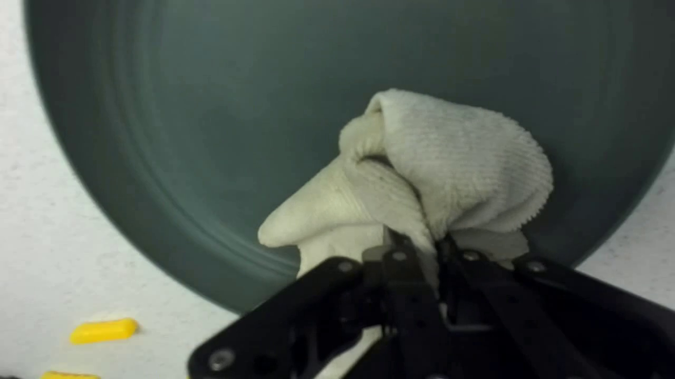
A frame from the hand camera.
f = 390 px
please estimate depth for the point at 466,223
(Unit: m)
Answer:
approx. 0.144 meters
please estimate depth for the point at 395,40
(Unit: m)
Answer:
approx. 0.167 meters
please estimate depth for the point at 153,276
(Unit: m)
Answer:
approx. 0.271 meters
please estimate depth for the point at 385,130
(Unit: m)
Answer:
approx. 0.138 meters
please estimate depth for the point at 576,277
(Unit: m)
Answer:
approx. 0.113 meters
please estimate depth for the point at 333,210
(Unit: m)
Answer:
approx. 0.161 meters
